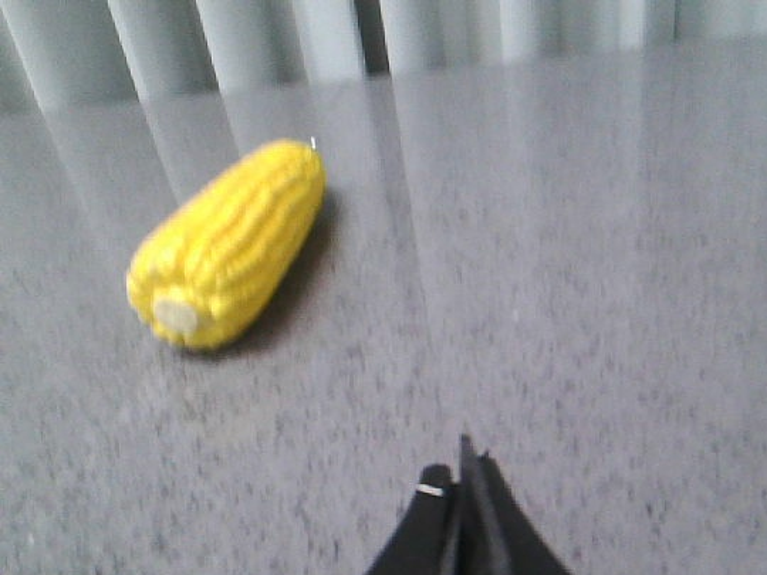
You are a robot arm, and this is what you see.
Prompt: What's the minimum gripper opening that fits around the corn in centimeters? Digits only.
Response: 5.6

